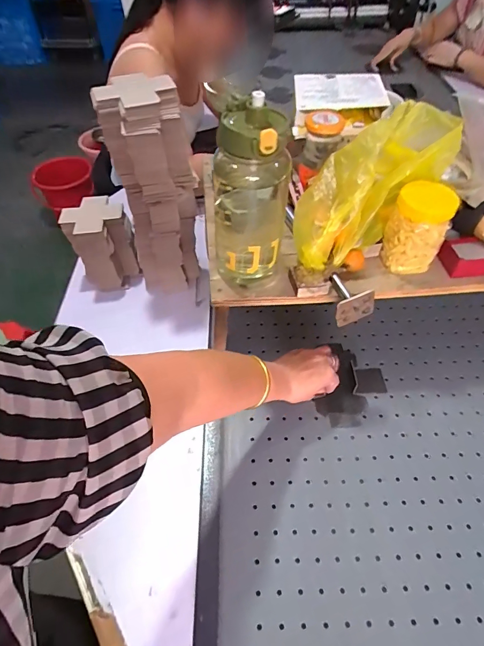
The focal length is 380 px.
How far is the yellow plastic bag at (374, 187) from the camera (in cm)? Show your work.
Edge pixels: (300, 265), (453, 114)
Actual span ~ 29.1 cm
Span in the image = sqrt((453 - 300)**2 + (265 - 114)**2) = 215 px
Depth = focal length * actual span / span in the image = 380 * 29.1 / 215 = 51.4 cm
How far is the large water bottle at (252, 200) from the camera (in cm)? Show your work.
Edge pixels: (252, 91), (251, 286)
Actual span ~ 23.8 cm
Span in the image = sqrt((252 - 251)**2 + (286 - 91)**2) = 195 px
Depth = focal length * actual span / span in the image = 380 * 23.8 / 195 = 46.4 cm
